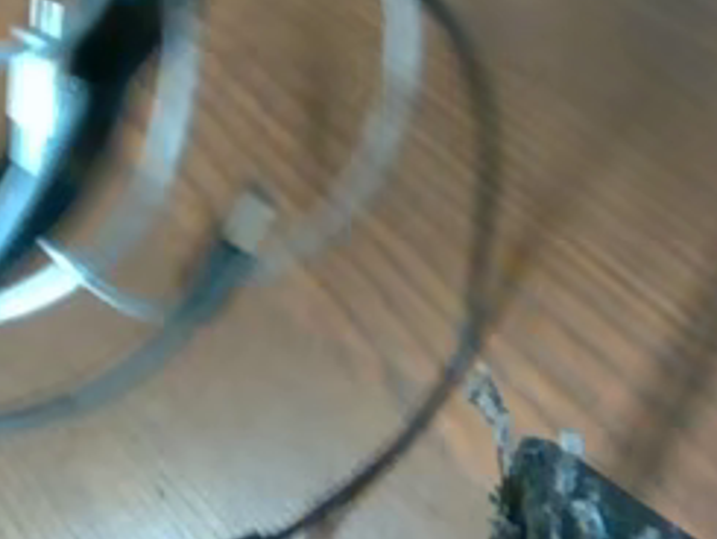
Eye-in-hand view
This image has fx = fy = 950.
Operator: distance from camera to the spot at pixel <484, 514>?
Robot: 0.353 m
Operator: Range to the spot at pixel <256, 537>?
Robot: 0.368 m
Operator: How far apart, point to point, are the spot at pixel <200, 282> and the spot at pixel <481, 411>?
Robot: 0.125 m
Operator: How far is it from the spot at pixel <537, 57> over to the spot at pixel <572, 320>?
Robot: 0.109 m
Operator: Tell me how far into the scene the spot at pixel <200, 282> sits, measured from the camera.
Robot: 0.403 m
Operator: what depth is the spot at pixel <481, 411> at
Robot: 0.364 m
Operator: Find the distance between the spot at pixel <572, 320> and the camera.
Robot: 0.366 m
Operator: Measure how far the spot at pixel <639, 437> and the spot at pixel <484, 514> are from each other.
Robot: 0.058 m
